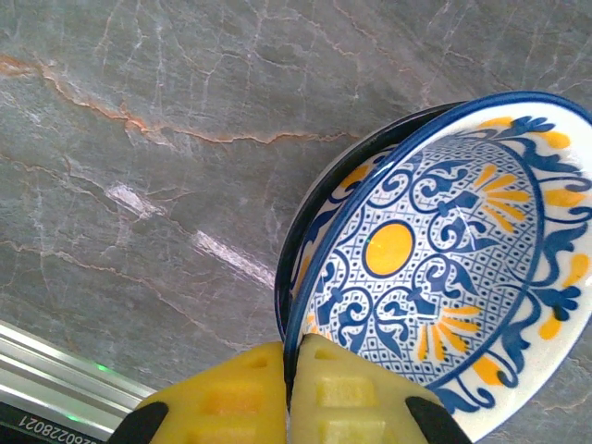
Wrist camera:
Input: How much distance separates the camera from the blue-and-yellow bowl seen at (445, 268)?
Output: About 146mm.
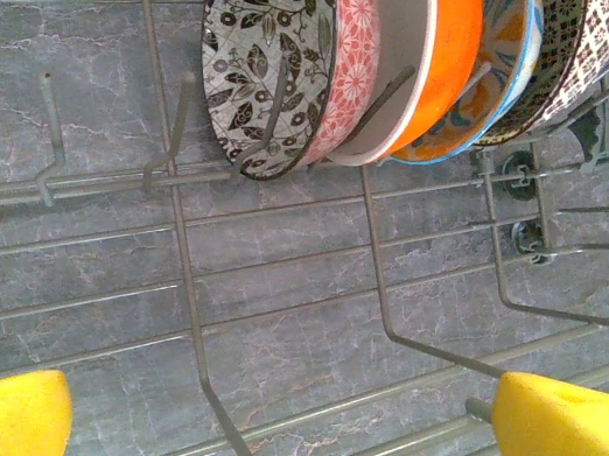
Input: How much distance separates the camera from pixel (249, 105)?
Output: About 253mm.
